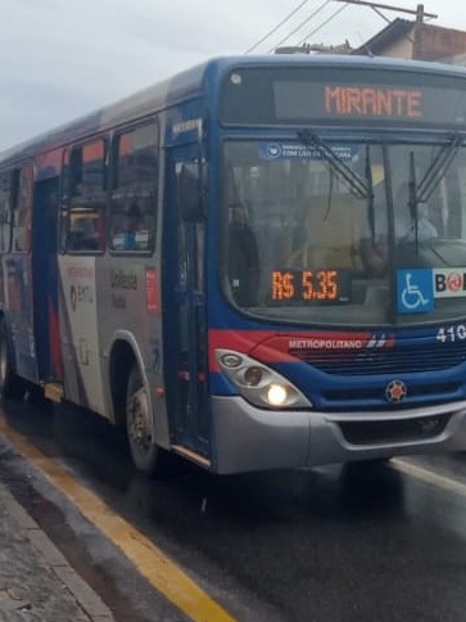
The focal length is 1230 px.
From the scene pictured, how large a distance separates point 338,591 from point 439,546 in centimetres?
121

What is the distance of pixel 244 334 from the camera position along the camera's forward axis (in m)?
7.80

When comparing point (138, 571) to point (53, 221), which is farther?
point (53, 221)

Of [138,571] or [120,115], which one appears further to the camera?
[120,115]

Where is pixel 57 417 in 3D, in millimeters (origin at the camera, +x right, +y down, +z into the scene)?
(-1960, 1181, 13713)

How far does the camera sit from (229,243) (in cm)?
788

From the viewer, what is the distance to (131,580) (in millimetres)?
6855

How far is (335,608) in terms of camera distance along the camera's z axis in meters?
6.32

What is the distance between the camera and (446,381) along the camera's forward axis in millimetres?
8321

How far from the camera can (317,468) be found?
33.4 ft

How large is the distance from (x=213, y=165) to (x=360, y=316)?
1.36m

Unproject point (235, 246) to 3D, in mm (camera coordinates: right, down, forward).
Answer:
(16, -415, 7893)

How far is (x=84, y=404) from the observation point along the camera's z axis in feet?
37.5

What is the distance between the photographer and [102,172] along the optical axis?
34.5 feet

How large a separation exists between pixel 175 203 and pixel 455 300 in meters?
2.04

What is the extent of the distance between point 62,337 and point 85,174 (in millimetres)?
1797

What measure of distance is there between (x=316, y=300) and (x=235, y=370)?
0.71 m

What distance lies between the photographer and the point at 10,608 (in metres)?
5.81

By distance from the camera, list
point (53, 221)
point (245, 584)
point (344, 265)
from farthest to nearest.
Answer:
point (53, 221) > point (344, 265) > point (245, 584)

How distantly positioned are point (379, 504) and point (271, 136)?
2.71 metres

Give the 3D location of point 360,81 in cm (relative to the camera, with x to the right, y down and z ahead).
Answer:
(86, -154, 832)

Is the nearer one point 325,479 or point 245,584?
point 245,584

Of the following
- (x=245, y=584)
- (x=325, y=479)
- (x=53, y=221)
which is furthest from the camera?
(x=53, y=221)
